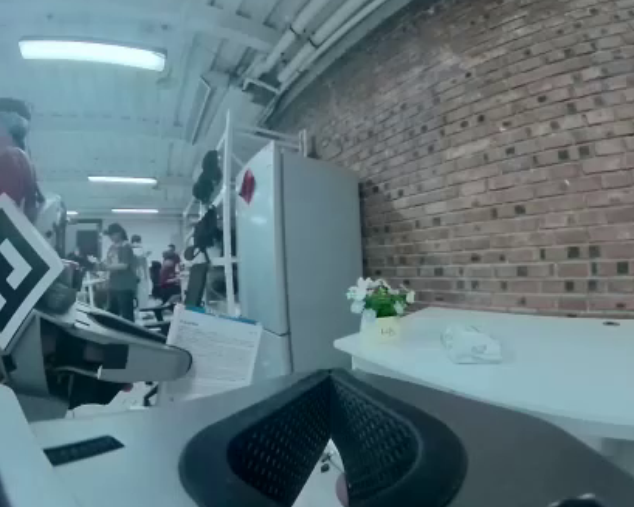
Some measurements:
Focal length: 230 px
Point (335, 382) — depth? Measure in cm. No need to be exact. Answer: 10 centimetres
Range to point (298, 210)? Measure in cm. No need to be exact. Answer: 102 centimetres
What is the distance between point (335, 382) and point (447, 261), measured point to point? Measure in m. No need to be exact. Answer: 1.01 metres
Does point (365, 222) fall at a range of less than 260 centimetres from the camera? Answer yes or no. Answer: yes
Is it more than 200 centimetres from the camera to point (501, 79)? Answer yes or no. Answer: no
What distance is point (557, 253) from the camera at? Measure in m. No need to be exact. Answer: 0.58 metres
